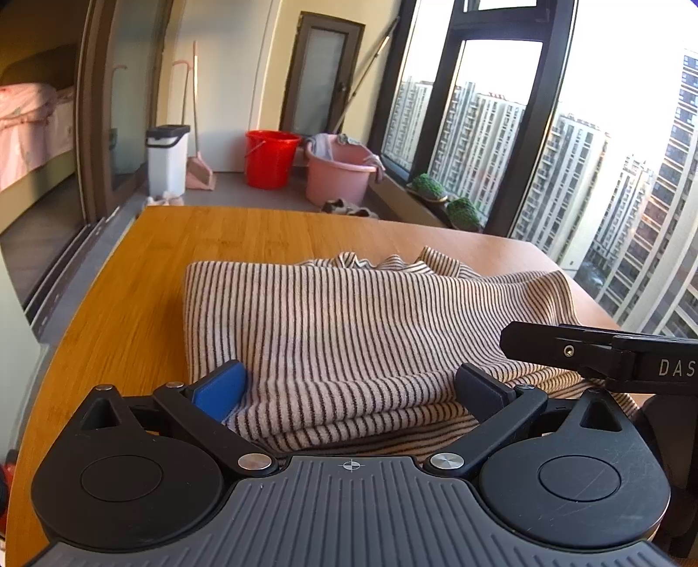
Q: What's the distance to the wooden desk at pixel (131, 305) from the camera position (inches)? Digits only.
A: 7.4
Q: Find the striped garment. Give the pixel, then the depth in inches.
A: (349, 332), 6.9 inches
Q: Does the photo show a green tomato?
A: nope
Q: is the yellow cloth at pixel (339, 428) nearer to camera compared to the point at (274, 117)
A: not visible
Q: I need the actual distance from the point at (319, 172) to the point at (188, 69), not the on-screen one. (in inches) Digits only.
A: 40.3
